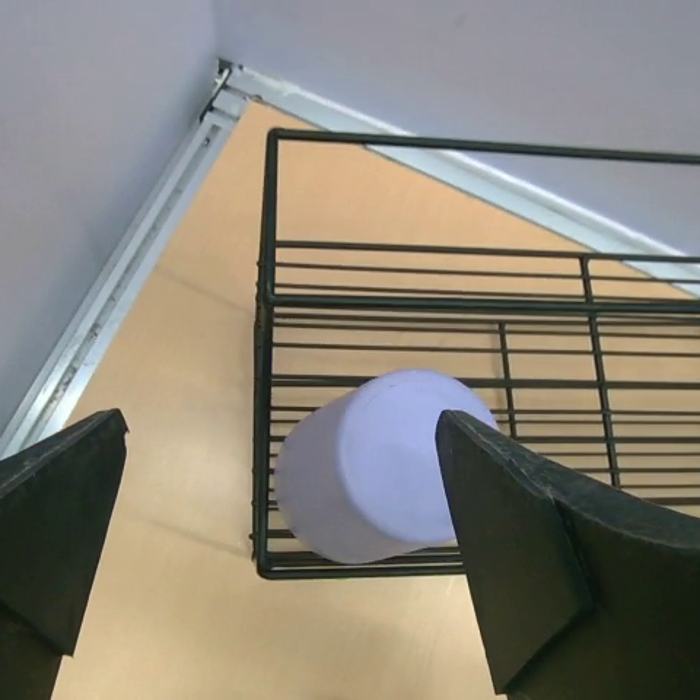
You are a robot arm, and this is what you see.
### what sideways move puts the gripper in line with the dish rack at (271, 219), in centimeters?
Left: 0.7 centimeters.

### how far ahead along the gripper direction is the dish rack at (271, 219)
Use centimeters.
~11.6 centimeters.

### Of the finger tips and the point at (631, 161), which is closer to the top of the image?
The point at (631, 161).

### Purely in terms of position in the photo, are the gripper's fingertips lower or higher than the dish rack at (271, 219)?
Lower.

